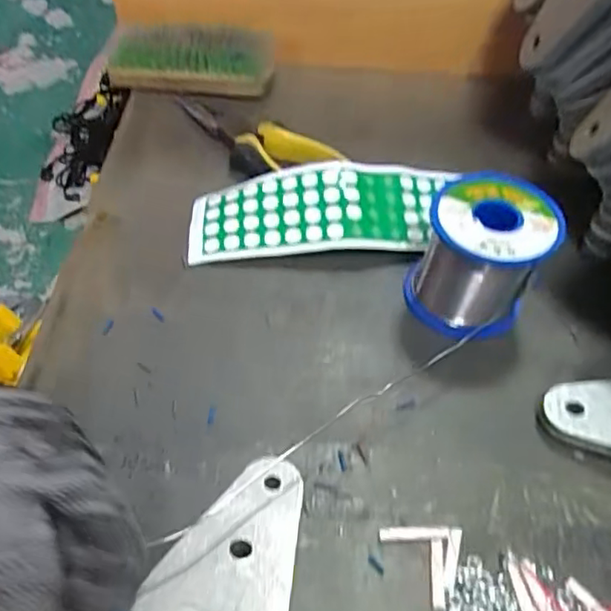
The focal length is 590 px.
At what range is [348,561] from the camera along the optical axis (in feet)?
0.87

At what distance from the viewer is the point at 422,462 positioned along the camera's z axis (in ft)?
0.99

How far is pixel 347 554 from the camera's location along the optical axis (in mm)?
267

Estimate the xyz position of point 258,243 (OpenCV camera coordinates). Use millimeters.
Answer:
(-32, -38, 380)

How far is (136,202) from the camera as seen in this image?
0.42 m

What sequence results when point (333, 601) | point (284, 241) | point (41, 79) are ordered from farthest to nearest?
point (41, 79) → point (284, 241) → point (333, 601)

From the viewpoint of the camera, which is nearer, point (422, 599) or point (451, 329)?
point (422, 599)

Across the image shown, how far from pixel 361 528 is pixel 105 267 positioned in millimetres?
221

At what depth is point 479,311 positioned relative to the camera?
0.35m

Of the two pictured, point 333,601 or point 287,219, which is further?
point 287,219

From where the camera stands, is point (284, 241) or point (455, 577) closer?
point (455, 577)

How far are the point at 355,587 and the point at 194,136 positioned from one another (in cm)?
34.6

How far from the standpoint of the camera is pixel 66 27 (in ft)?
7.38

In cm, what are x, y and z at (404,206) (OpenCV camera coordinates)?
(6.1, -6.2, 40.5)

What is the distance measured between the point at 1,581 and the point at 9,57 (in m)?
2.56

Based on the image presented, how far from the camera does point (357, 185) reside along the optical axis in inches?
15.57

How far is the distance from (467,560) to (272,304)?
170 mm

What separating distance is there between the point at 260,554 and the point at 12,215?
1528mm

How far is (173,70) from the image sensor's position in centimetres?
48.4

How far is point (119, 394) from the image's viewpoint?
1.022 feet

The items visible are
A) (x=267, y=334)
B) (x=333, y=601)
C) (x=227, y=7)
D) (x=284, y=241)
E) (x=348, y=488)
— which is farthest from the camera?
(x=227, y=7)

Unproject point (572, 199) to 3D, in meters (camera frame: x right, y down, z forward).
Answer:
(0.189, -0.075, 0.474)

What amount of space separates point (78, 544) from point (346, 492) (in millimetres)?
162
